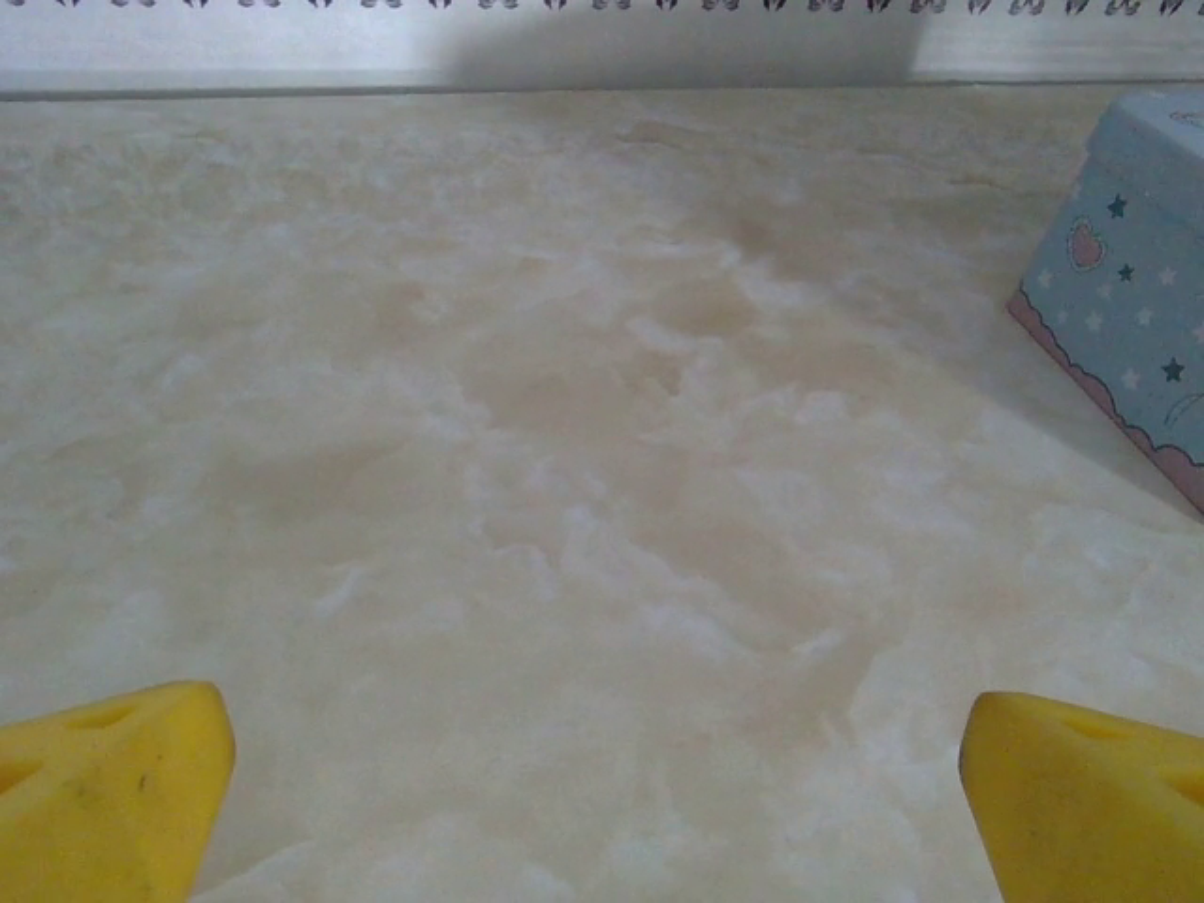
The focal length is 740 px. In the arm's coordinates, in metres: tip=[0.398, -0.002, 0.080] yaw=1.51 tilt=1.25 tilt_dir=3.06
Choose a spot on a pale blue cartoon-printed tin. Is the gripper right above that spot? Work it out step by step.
Pale blue cartoon-printed tin: at (1110, 300)
Spot straight below the gripper: (570, 885)
Error right in the image ≈ 0.166 m
Error up in the image ≈ 0.159 m
Image right, in the arm's axes = (cos(yaw), sin(yaw)) = (cos(1.51), sin(1.51)) = (0.061, 0.998)
Image up, in the arm's axes = (-sin(yaw), cos(yaw)) = (-0.998, 0.061)
Move = error right * image right + error up * image up = 0.166 * (0.061, 0.998) + 0.159 * (-0.998, 0.061) = (-0.149, 0.175) m
Target = tip + move = (0.398, -0.002) + (-0.149, 0.175) = (0.249, 0.173) m
Distance to move = sqrt((-0.149)^2 + 0.175^2) = 0.230 m
Lined up (within 0.02 m)? 0.230 >= 0.02, so no
